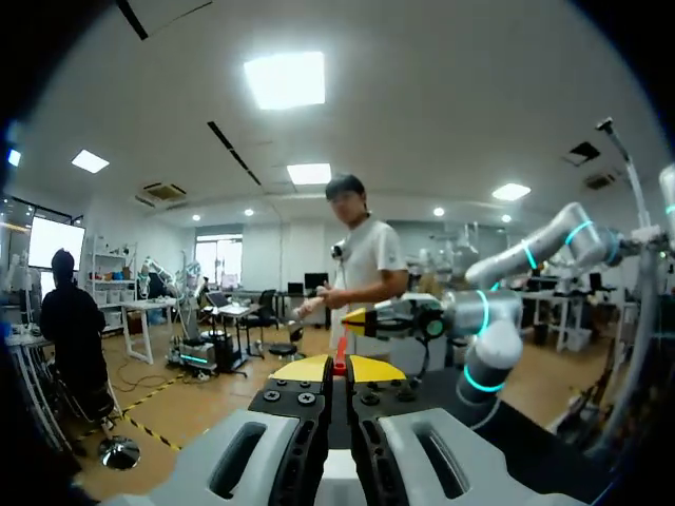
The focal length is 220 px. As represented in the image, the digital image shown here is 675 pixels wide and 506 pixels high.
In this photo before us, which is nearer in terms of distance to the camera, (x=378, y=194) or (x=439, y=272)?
(x=439, y=272)

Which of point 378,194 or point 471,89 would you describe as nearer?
point 471,89

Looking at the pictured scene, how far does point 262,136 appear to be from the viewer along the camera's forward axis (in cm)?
204.1

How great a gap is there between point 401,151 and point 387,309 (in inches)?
101.74

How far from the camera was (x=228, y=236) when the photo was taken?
15.710 ft

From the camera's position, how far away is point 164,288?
323.1 centimetres

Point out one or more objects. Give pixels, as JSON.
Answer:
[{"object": "red tape", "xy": [339, 357]}]

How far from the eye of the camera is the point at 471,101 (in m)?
1.401

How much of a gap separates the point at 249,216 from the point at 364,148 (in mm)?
3211

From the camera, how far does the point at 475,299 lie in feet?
1.328

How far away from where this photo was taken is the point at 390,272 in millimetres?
818

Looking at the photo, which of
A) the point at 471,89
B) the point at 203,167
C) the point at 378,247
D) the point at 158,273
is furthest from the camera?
the point at 203,167

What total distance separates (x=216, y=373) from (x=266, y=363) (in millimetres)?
717

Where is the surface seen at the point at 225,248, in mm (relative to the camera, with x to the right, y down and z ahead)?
(-2771, -293, 4765)

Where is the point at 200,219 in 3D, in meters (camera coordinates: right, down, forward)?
(-3.276, -0.946, 4.369)

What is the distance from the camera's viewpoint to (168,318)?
111.27 inches

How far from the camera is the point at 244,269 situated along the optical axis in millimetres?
4712

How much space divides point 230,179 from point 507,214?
589.0 cm
